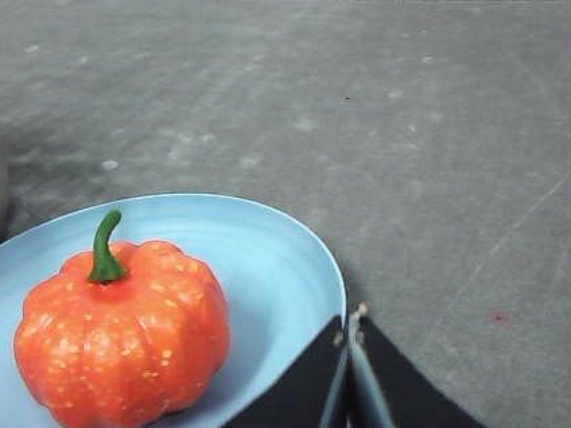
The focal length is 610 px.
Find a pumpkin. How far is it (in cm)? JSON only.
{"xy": [121, 334], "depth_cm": 22.3}
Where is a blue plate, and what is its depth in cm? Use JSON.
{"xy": [274, 263], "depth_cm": 32.6}
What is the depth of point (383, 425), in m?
0.087
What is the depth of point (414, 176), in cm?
40.2
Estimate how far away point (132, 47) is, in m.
0.640
